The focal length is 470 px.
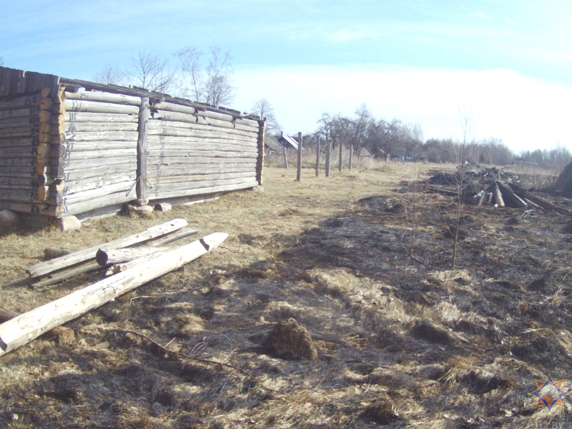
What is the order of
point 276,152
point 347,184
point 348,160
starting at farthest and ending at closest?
1. point 276,152
2. point 348,160
3. point 347,184

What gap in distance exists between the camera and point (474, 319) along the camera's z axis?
5035 mm

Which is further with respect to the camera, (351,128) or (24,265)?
(351,128)

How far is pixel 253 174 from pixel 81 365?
11.5m

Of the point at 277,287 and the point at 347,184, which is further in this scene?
the point at 347,184

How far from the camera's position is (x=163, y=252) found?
6.15 metres

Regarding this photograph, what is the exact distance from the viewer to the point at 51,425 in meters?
2.99

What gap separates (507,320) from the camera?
5070 mm

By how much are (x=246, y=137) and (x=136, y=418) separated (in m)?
11.8

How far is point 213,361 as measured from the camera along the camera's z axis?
3805 millimetres

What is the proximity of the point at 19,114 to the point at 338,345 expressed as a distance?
22.7 feet

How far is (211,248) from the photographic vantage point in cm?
704

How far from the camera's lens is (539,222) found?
36.8 ft

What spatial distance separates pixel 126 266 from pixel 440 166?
38.8m

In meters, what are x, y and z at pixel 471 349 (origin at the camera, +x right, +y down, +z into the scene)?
(1.74, 1.27, 4.38)

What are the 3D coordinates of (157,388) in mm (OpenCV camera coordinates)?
(-954, 1295, 3467)

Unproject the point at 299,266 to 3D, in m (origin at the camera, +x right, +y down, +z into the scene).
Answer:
(0.19, 0.77, 6.84)

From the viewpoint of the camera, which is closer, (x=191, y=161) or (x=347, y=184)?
(x=191, y=161)

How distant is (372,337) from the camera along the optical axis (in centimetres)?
456

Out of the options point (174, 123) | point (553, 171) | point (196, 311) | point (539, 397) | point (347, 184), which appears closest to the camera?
point (539, 397)

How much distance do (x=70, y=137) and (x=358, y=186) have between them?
1337 cm

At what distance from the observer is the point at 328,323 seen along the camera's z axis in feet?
15.9

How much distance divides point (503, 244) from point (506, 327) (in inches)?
150
